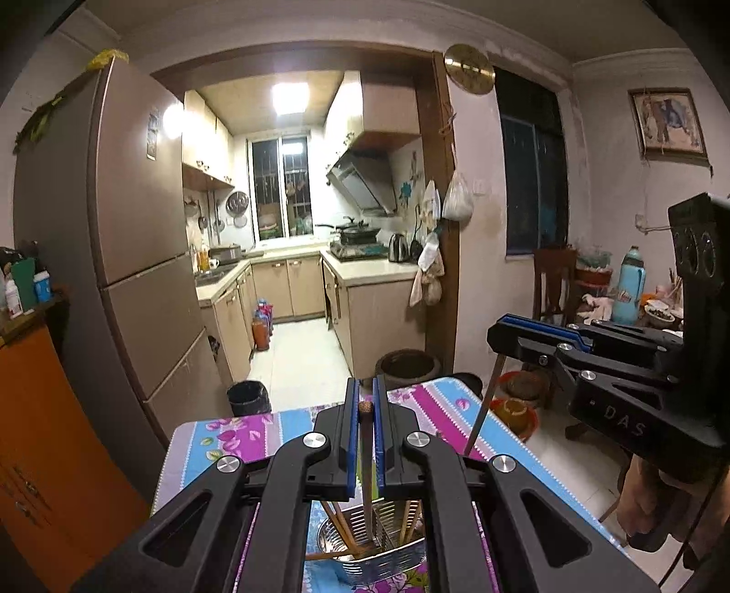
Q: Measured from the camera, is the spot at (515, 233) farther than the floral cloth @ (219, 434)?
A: Yes.
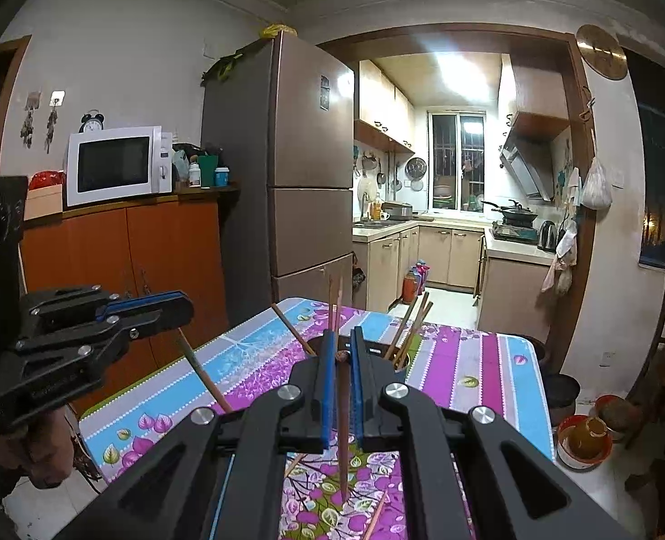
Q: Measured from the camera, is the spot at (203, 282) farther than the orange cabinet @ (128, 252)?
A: Yes.
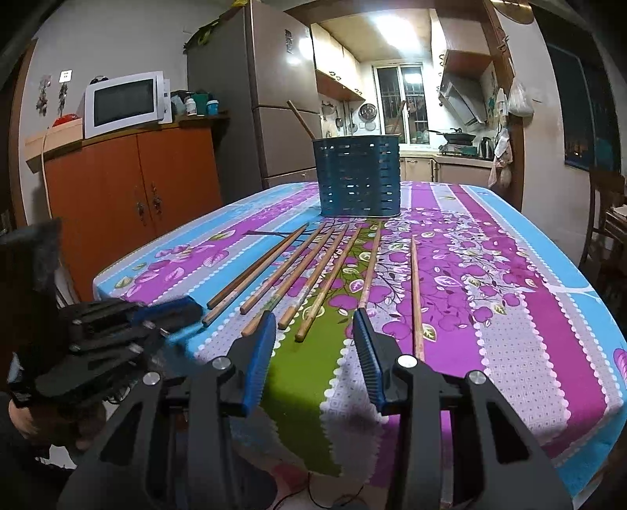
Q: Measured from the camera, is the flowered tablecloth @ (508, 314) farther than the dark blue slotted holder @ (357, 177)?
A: No.
